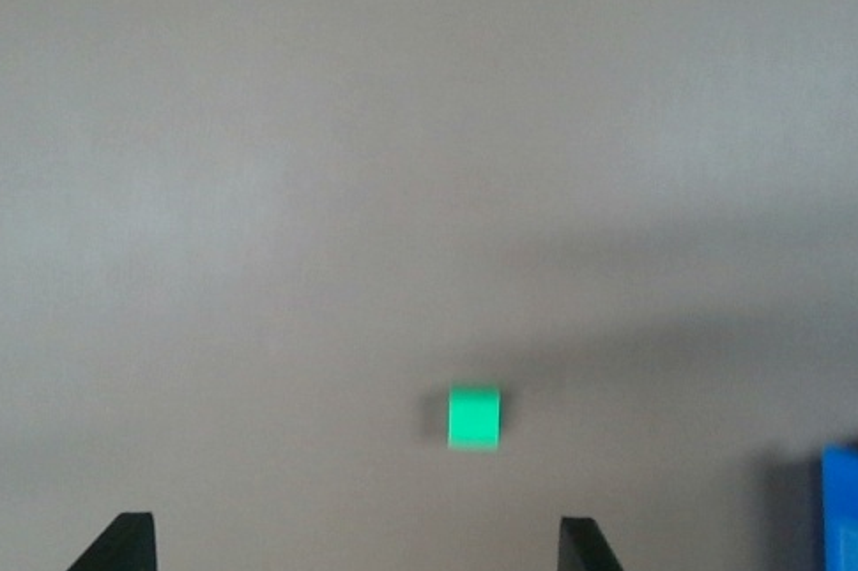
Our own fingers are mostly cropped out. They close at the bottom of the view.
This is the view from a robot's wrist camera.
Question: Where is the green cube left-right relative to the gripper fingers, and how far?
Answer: About 0.060 meters to the right, I think.

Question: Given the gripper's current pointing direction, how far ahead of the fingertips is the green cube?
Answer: 0.320 meters or so.

